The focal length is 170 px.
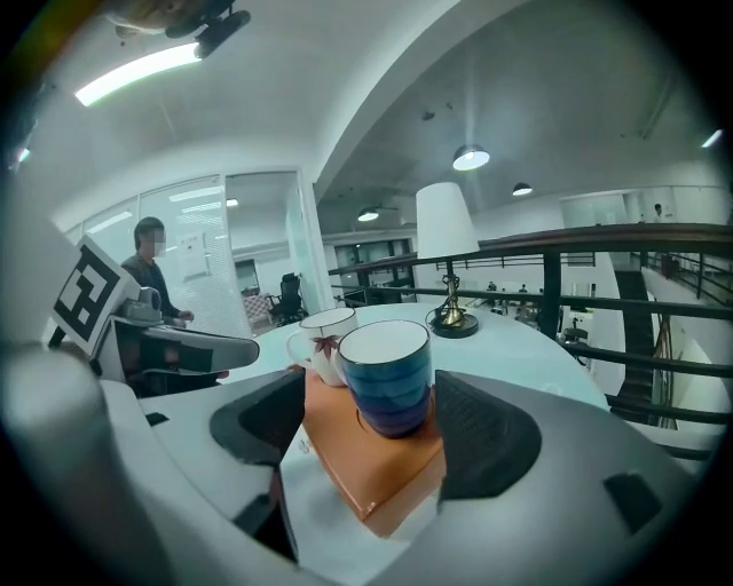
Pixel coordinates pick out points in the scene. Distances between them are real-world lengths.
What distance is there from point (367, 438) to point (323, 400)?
0.080 metres

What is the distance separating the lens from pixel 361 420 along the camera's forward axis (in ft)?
0.494

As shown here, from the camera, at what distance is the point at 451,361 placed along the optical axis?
31.6 cm

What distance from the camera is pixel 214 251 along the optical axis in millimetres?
1432

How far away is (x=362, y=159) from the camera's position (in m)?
2.874

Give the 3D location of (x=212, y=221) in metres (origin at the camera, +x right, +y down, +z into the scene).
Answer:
(-1.626, -0.728, 1.390)

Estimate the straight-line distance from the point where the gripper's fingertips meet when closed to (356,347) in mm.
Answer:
25

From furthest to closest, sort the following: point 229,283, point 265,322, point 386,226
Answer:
point 386,226
point 265,322
point 229,283

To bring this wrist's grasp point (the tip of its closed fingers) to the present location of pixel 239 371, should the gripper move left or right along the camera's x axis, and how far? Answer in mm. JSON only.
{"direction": "left", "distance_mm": 343}

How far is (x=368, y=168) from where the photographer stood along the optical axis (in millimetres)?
3245

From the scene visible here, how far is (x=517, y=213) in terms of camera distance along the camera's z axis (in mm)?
3616

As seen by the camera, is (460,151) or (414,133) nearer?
(460,151)

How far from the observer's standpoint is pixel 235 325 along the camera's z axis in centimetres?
157.4

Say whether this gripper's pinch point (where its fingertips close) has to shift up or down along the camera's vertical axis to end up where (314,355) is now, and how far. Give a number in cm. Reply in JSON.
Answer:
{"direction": "down", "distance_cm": 2.9}

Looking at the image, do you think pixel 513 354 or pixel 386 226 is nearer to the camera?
pixel 513 354

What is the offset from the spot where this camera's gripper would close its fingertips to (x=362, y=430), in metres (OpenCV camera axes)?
(0.002, 0.079, 0.031)

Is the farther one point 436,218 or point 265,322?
point 265,322

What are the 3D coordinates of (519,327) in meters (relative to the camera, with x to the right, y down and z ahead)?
(0.390, 0.096, 0.358)

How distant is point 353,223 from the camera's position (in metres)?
4.695

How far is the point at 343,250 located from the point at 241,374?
192.21 inches

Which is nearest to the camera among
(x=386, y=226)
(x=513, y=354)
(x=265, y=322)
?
(x=513, y=354)

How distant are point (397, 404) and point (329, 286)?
2.004 m

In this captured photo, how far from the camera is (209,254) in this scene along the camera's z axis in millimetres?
1405

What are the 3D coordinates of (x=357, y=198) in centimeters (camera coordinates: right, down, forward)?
(-26.2, -253.6, 443.7)

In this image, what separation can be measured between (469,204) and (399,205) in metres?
2.377

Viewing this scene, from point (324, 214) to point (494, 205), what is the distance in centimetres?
468.8

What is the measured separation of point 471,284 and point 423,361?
19.640 ft
